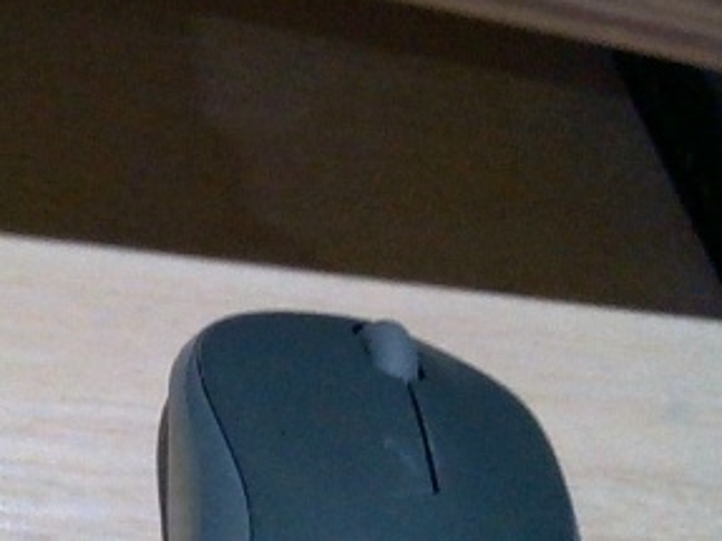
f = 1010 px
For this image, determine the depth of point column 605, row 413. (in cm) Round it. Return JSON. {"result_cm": 20}
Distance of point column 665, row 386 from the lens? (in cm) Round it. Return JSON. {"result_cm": 21}
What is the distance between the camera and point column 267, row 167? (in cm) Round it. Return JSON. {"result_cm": 21}
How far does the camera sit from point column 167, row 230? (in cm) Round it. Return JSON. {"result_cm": 19}
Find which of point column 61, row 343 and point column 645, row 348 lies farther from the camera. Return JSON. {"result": "point column 645, row 348"}
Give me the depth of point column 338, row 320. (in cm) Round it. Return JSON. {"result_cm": 15}
